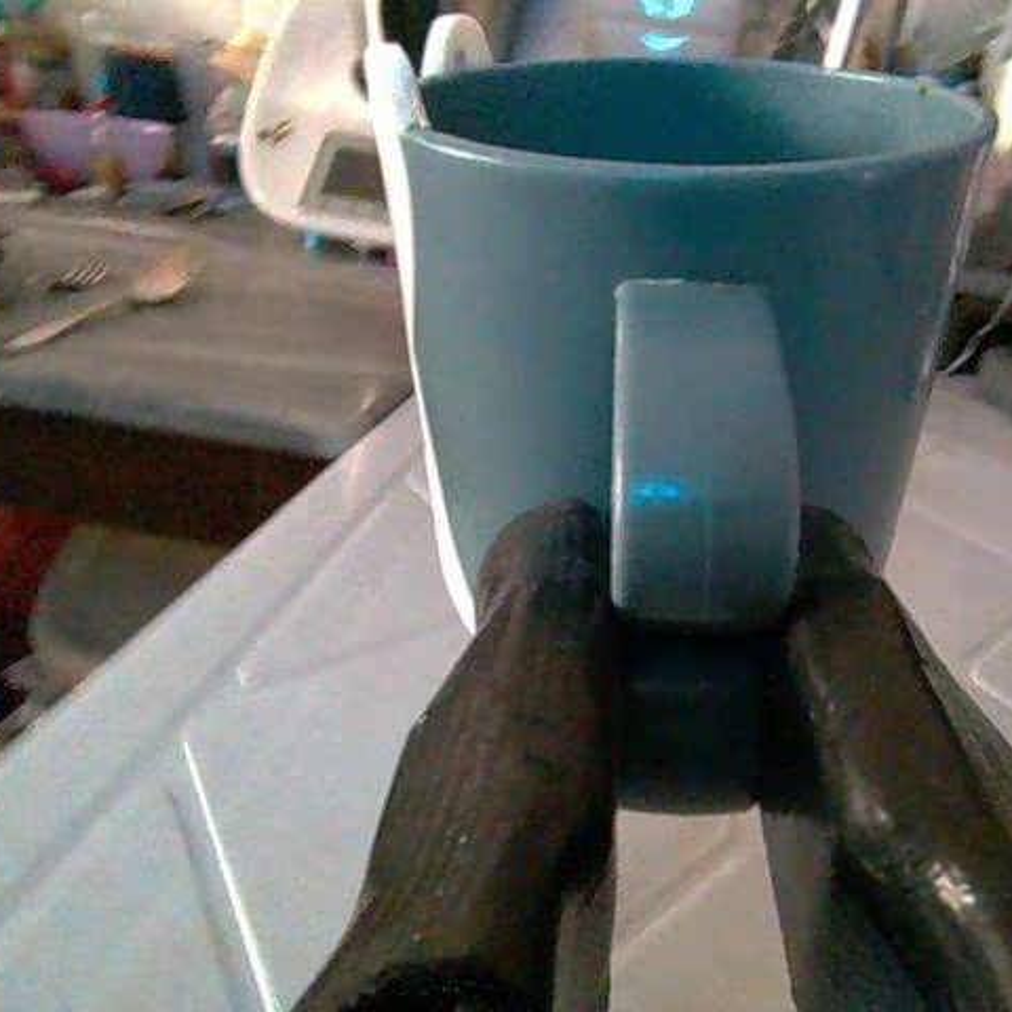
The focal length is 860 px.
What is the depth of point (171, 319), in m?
0.499
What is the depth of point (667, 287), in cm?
8.5
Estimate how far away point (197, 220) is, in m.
0.801
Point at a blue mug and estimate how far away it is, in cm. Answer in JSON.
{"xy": [679, 268], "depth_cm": 8.6}
